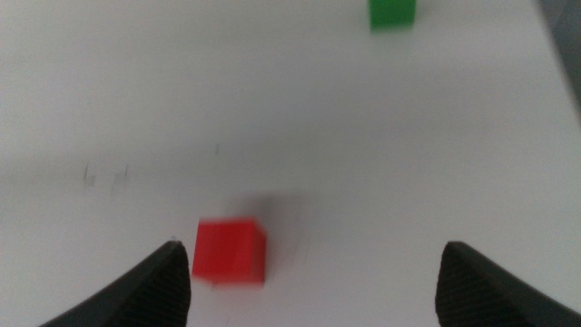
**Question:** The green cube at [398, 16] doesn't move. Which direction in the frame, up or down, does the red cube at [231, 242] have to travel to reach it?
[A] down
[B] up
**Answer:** [B]

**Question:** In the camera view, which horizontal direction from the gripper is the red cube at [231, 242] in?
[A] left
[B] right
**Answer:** [A]

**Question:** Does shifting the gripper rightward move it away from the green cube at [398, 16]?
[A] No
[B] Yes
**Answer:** [A]

